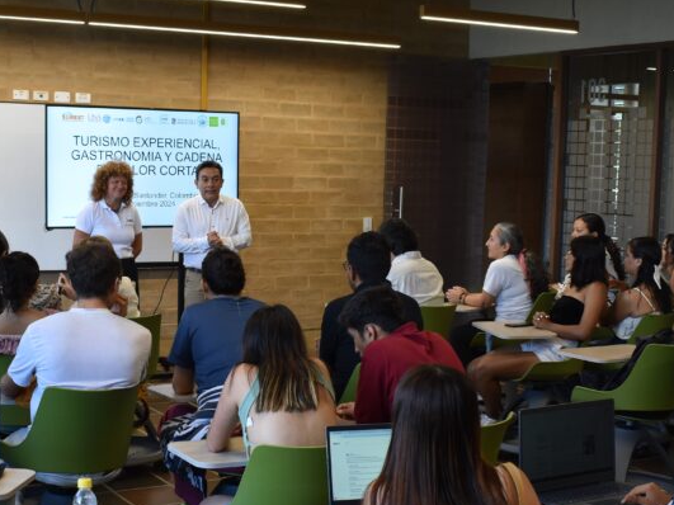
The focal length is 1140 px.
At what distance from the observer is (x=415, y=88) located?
11510 mm

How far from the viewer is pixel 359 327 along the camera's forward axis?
14.9ft

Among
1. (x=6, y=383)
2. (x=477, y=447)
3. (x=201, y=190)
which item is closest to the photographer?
(x=477, y=447)

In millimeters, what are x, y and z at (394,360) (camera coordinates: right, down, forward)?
(213, 408, 4296)

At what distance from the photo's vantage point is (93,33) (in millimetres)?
9549

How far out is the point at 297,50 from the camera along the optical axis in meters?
10.7

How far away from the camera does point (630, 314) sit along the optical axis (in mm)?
7325

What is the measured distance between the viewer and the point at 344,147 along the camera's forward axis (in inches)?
436

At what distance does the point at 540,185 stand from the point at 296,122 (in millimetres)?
2596

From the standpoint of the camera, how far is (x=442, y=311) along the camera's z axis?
24.0ft

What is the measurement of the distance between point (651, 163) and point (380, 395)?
6691 millimetres

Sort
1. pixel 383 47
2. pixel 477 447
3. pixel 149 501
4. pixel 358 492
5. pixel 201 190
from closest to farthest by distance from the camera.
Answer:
pixel 477 447 → pixel 358 492 → pixel 149 501 → pixel 201 190 → pixel 383 47

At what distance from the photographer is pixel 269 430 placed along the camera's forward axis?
383 cm

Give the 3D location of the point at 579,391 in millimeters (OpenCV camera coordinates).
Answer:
(1182, 681, 5653)

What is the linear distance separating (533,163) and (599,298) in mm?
4836

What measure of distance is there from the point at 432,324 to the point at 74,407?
3.35 meters

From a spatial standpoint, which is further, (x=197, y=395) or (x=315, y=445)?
(x=197, y=395)

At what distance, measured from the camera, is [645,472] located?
269 inches

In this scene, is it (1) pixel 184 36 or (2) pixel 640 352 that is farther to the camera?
(1) pixel 184 36

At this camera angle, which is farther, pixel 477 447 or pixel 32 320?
pixel 32 320

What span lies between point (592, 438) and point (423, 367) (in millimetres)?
1184

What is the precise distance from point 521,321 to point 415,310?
2692 mm

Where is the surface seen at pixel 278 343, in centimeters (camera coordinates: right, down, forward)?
(-20, 31, 388)
